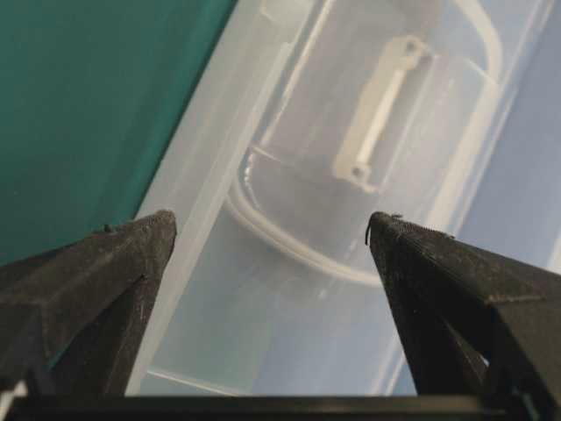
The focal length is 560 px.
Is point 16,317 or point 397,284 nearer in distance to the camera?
point 16,317

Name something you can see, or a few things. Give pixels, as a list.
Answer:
- lid (351, 132)

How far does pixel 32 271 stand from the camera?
4.26 inches

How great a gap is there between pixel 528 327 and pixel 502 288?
1.1 centimetres

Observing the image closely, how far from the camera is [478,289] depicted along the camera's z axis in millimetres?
99

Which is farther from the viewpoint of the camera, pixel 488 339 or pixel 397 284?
pixel 397 284

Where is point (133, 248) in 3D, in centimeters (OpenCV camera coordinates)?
(-3.2, 1.0, 13.1)

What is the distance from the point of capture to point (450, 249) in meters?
0.12

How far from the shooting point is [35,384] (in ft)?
0.29

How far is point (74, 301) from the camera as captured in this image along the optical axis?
102mm

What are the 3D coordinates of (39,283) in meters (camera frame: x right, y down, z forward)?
(-0.043, 0.014, 0.102)

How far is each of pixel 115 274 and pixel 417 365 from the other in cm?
7.3

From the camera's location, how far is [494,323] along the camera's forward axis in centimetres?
9.1

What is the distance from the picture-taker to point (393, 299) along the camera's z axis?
15.1 cm

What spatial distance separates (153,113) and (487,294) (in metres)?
0.15

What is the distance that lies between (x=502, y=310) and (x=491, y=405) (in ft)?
0.05

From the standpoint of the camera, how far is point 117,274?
12.2 centimetres
